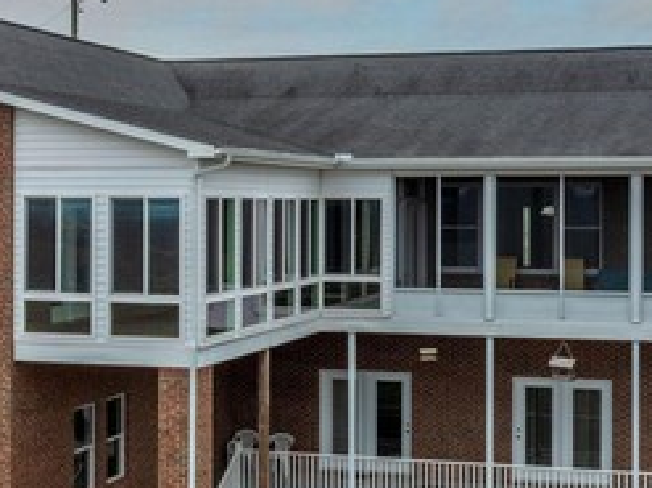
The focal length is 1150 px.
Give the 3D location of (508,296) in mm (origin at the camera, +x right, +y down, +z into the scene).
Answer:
(2973, 874, 18770)

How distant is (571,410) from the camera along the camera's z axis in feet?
65.1

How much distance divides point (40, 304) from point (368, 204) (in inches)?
263

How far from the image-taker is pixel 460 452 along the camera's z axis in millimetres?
20182

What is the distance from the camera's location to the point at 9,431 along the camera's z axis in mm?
14655

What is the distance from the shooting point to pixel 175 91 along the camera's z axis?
24308 mm

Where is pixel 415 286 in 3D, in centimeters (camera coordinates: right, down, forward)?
(156, 75, 2004)

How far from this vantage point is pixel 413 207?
20.1 meters

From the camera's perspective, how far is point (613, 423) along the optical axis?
19577mm

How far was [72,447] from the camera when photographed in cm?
1618

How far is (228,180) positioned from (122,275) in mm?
1956

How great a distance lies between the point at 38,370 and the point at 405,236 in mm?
7286

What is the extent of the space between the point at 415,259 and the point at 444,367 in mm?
2000

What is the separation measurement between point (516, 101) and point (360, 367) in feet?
19.1

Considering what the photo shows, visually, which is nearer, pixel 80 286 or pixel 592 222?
pixel 80 286

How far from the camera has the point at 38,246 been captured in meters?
14.7

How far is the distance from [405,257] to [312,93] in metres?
5.44

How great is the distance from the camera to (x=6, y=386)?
1470cm

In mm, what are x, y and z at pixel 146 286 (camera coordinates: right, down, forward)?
(-2252, 536, 14340)
